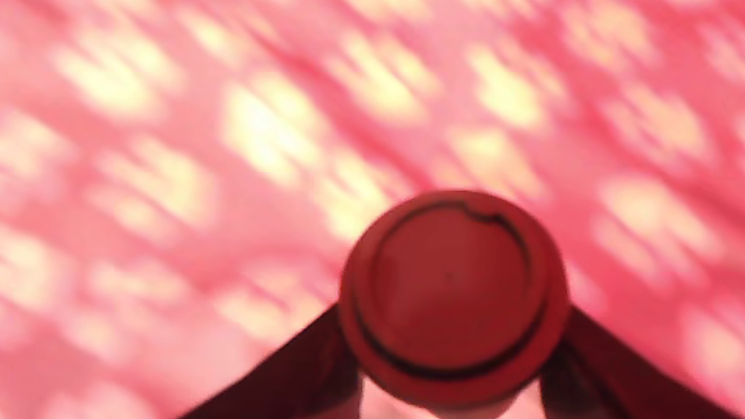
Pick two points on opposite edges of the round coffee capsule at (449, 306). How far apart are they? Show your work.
True size ≈ 3.1 cm
Opposite edges: (402, 401), (504, 198)
Apparent size = √((504 − 402)² + (401 − 198)²) = 227 px
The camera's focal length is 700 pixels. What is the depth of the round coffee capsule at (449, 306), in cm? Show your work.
Distance = focal length × true size / apparent size = 700 × 3.1 / 227 = 9.6 cm
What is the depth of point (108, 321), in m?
0.206
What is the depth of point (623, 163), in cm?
23.5
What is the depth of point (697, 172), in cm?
23.4
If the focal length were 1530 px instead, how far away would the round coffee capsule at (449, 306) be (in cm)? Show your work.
Distance = focal length × true size / apparent size = 1530 × 3.1 / 227 = 20.9 cm
